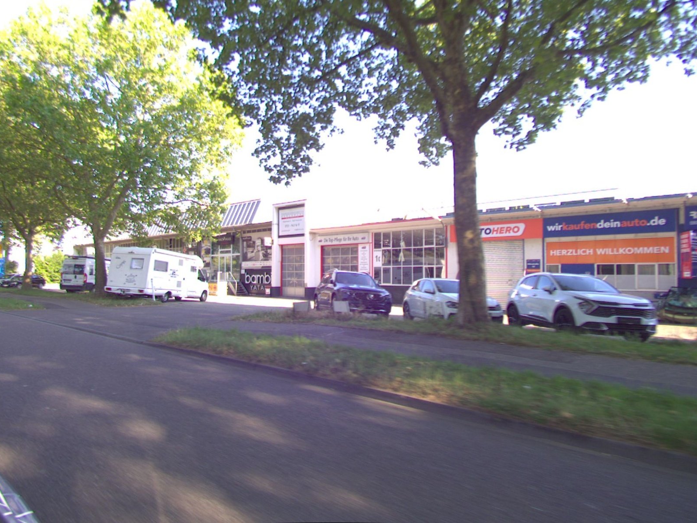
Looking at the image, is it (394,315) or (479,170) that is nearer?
(479,170)

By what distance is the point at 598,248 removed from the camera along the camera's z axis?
21206 millimetres

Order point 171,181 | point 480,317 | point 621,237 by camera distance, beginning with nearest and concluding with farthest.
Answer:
point 480,317 < point 621,237 < point 171,181

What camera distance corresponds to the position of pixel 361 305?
11.8m

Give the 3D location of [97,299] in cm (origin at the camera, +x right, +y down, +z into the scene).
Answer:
(-1263, 184, 2137)

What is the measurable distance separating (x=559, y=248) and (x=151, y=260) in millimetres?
20550

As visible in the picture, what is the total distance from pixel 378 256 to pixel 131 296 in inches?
599

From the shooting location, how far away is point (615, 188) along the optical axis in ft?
268

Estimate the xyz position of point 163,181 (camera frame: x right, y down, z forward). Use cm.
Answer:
(-1098, -457, 2532)

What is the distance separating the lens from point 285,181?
13379 millimetres

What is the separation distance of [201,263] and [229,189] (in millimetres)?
4683

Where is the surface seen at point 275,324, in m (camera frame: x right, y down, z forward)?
(-1.85, 1.56, 10.90)

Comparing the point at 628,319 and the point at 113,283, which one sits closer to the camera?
the point at 628,319

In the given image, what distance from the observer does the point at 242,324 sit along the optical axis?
440 inches

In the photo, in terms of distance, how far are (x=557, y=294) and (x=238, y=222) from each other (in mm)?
34599

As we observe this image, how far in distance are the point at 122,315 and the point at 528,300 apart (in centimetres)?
1329

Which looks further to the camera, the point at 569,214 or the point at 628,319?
the point at 569,214

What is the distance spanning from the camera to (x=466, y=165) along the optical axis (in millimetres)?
9583

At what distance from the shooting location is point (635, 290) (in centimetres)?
1019

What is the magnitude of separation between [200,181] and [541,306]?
21.6m

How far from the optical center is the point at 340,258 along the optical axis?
35.4 metres

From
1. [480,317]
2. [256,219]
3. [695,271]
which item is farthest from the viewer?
[256,219]

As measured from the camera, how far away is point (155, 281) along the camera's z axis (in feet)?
71.8
